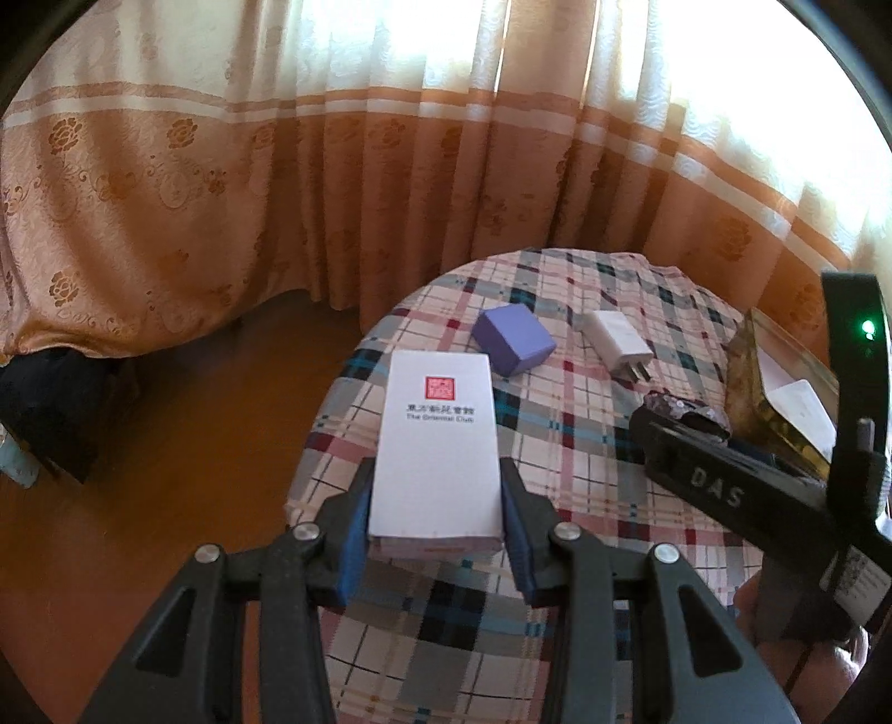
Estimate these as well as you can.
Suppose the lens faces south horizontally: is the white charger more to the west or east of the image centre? west
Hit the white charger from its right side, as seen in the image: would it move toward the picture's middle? yes
